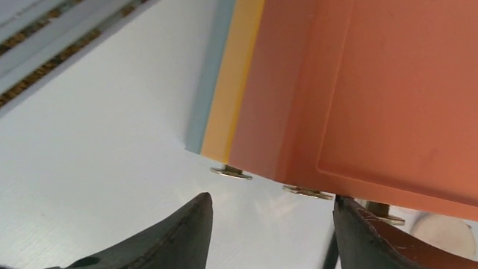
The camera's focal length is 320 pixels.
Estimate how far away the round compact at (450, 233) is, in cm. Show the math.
Actual size: about 8.5 cm
Edges: (416, 222), (475, 242)
Size in pixels = sqrt((475 - 416)^2 + (242 - 222)^2) = 62 px
Depth = focal length * actual size / size in pixels = 320 * 8.5 / 62 = 43.9 cm
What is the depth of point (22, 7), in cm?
28.1
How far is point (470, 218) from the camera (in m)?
0.171
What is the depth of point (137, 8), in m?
0.298
